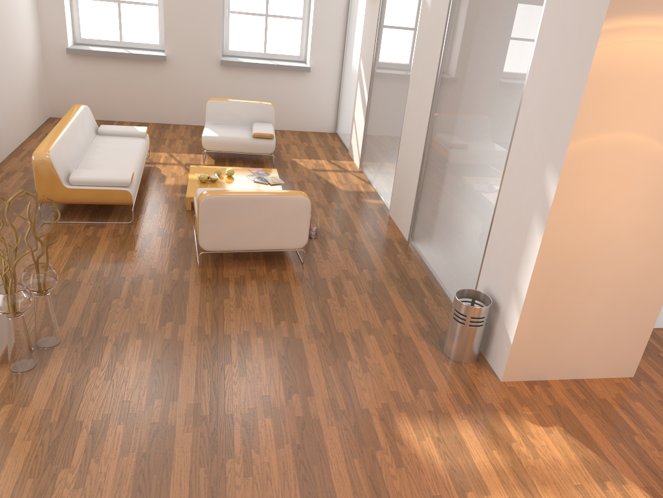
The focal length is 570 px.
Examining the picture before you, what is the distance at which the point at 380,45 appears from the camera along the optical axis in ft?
22.3

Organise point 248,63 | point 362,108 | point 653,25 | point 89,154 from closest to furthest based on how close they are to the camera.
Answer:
point 653,25 → point 89,154 → point 362,108 → point 248,63

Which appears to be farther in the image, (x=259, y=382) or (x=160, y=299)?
(x=160, y=299)

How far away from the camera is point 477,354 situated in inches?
156

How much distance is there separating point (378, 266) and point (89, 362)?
2.55 metres

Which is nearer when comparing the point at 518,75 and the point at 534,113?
the point at 534,113

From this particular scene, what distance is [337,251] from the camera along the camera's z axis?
5.33m

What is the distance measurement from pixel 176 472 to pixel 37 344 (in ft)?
4.64

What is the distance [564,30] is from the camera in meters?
3.16

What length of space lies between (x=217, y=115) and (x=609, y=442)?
236 inches

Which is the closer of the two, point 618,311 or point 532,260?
point 532,260

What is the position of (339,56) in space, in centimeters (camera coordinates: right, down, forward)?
(12, -293, 873)

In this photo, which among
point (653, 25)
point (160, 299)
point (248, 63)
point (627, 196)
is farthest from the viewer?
point (248, 63)

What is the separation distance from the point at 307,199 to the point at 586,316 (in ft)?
7.44

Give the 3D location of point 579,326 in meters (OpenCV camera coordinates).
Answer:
(1.60, 0.50, 3.70)

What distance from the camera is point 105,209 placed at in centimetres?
566

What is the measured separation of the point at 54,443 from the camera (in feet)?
9.70

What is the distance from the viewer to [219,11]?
817cm

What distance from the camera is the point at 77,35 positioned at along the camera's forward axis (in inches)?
327

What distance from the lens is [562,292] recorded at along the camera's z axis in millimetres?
3556

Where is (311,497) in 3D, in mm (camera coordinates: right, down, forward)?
(-100, 1216, 2813)

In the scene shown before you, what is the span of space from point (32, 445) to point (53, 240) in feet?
8.09

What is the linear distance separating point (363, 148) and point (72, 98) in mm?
4357
